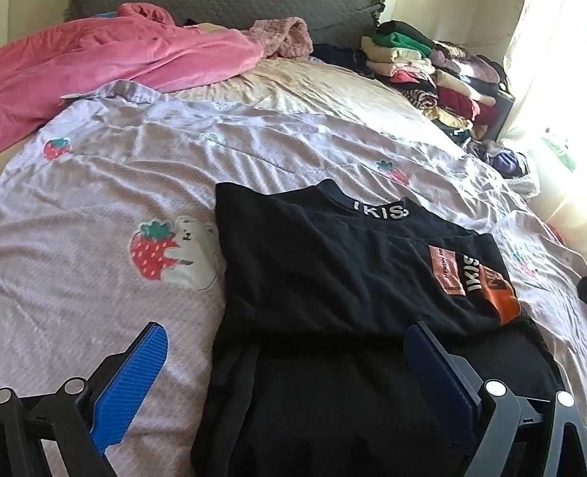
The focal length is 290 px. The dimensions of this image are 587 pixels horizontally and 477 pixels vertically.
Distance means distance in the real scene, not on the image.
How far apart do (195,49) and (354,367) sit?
89.3cm

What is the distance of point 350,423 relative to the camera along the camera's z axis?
0.165 m

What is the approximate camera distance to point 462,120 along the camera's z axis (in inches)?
60.78

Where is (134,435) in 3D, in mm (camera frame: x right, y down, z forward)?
(-99, 123, 133)

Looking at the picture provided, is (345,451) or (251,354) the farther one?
(251,354)

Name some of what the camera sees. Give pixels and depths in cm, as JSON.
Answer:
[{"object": "black shirt", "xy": [331, 267], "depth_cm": 25.5}]

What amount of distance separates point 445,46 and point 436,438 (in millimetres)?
2111

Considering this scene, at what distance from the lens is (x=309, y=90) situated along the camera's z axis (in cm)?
88.9

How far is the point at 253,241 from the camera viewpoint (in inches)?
10.08

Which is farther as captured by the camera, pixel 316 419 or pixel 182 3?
pixel 182 3

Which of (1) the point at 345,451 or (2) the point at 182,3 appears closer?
(1) the point at 345,451

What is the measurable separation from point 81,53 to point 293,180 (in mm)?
636

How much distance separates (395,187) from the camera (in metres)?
0.458

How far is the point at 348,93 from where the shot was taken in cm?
100.0

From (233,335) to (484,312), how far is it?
263 millimetres

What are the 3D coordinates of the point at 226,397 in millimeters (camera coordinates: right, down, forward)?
(-41, 99, 160)

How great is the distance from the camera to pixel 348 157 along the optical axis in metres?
0.480

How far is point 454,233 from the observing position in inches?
15.28
